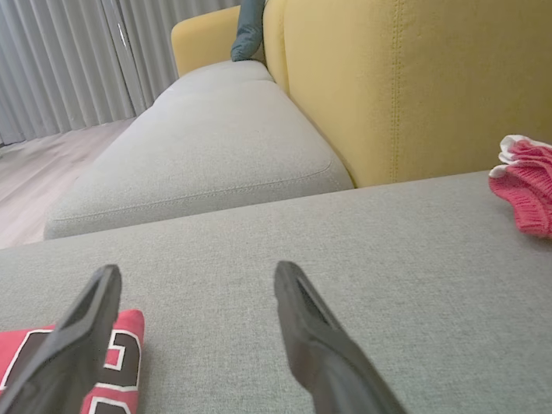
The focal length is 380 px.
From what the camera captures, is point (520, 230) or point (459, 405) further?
point (520, 230)

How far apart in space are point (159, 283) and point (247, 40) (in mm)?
2268

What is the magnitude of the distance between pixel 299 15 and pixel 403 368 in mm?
1107

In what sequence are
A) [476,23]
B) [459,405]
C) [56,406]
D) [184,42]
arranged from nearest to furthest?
1. [56,406]
2. [459,405]
3. [476,23]
4. [184,42]

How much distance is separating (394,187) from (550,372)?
0.863 ft

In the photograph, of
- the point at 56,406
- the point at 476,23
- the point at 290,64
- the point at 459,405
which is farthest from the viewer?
the point at 290,64

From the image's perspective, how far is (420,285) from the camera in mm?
276

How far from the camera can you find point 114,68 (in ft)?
11.62

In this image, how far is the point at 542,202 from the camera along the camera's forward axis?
0.32 metres

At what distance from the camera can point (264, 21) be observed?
216.3 centimetres

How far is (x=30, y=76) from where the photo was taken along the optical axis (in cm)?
344.5

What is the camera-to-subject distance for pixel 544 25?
515 millimetres

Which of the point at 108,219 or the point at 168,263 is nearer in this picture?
the point at 168,263

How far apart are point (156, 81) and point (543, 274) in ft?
12.56

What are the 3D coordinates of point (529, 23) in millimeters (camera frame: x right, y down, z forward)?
(283, -207, 513)

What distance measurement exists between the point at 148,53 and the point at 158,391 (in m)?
3.85

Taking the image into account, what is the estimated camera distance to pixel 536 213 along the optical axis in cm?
30.9

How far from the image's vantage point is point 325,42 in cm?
82.7

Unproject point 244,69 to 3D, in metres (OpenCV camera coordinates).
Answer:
(-0.168, -0.707, 2.066)

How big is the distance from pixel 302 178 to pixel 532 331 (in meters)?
0.43

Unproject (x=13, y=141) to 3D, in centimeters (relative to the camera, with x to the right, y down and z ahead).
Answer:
(-274.3, -72.6, 365.9)

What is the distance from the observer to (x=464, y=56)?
52.3 centimetres

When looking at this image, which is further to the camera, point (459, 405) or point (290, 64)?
point (290, 64)
